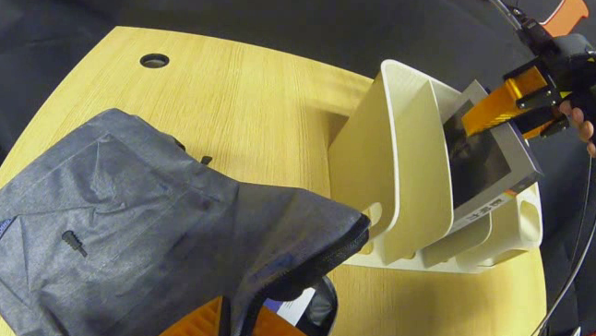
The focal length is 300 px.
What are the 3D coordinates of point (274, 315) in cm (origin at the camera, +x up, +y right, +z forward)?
(-7.0, -0.7, 10.9)

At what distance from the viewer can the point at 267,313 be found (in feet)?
0.362

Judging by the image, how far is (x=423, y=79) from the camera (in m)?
0.186

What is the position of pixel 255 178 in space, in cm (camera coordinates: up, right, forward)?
(-0.8, -2.8, 19.5)

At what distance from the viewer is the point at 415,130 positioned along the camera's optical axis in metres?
0.192

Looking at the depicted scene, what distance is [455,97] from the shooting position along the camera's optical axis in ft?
0.651

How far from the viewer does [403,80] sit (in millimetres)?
186

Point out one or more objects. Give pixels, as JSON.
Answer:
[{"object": "white bookshelf", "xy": [399, 162]}, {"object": "small triangular badge", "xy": [0, 228]}, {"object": "wooden table", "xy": [232, 106]}]

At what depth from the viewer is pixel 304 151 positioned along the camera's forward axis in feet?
0.732

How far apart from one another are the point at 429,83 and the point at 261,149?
13.3 centimetres

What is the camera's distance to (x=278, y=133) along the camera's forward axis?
224 millimetres

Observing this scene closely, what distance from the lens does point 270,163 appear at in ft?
0.676
